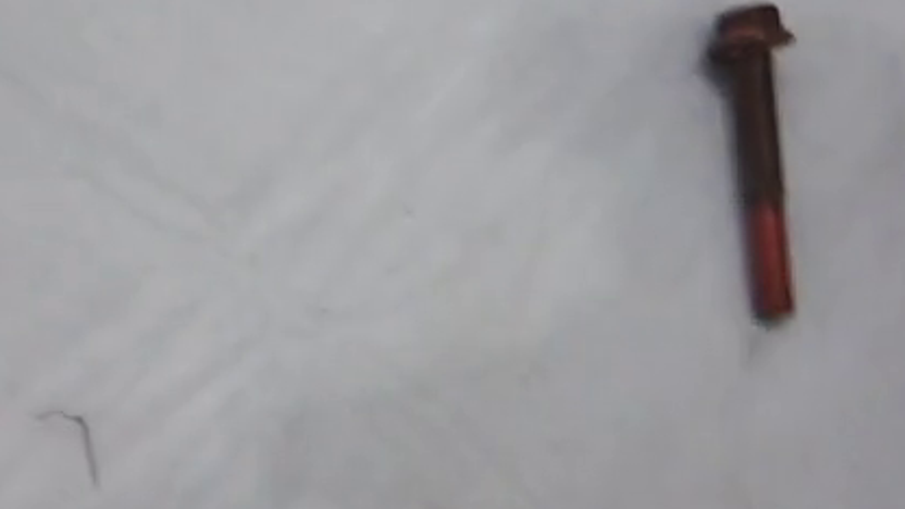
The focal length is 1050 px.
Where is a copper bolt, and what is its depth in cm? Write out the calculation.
Pixel: (751, 31)
Edges: (751, 5), (751, 283)
Span in the image = 283 - 5 = 278 px
True span ≈ 6.1 cm
Depth = focal length · true span / span in the image = 1050 · 6.1 / 278 = 23.0 cm
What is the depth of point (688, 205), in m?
0.240
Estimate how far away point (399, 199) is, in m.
0.219
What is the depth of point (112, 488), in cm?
20.5
